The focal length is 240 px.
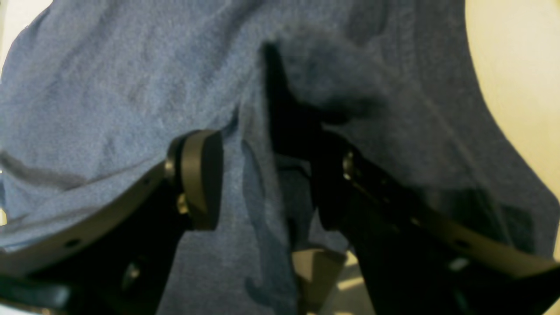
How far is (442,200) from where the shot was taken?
101 mm

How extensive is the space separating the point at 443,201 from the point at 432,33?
75 millimetres

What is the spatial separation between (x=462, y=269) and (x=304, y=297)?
9.7 cm

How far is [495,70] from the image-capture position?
0.109m

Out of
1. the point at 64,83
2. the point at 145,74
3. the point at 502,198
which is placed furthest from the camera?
the point at 64,83

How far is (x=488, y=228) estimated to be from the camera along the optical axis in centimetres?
9.4

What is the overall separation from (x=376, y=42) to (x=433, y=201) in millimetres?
78

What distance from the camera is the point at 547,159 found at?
99mm

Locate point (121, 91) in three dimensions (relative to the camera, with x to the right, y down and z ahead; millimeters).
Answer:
(-130, -54, 195)

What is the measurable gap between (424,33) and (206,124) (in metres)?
0.127

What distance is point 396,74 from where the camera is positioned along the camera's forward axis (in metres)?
0.111

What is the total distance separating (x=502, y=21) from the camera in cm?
10.8

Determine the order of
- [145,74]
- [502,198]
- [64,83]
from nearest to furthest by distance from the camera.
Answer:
1. [502,198]
2. [145,74]
3. [64,83]

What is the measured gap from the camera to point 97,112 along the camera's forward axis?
21.8 centimetres

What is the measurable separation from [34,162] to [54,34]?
6.09 inches

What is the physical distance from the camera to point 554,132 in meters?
0.099

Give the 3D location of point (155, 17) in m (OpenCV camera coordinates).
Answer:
(-0.102, -0.115, 0.196)

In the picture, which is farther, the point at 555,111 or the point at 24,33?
the point at 24,33

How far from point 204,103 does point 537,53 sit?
0.561ft

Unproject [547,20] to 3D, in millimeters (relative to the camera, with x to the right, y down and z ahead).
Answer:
(117, -60, 102)

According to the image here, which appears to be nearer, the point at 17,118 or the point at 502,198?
the point at 502,198

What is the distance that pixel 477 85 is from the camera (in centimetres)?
10.7

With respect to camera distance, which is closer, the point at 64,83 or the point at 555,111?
the point at 555,111
